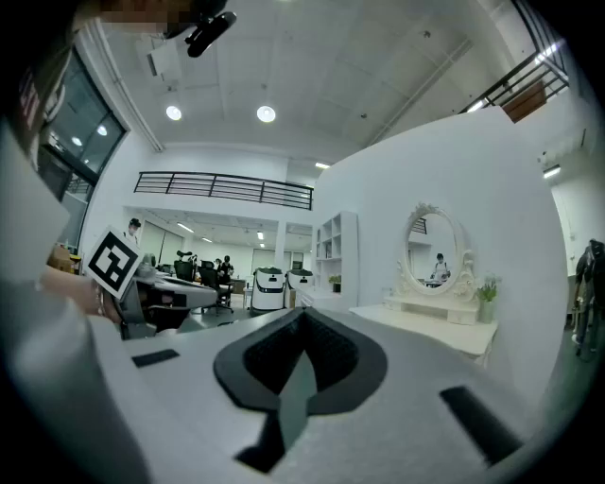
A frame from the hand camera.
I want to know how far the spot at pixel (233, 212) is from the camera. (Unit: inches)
142.4 inches
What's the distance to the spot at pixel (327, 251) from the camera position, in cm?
242.8 centimeters
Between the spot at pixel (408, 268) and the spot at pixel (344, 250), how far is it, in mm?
849 millimeters
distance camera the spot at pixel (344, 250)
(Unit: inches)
70.3 inches
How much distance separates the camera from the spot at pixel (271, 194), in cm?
414.0 centimeters
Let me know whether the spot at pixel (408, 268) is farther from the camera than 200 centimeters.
No
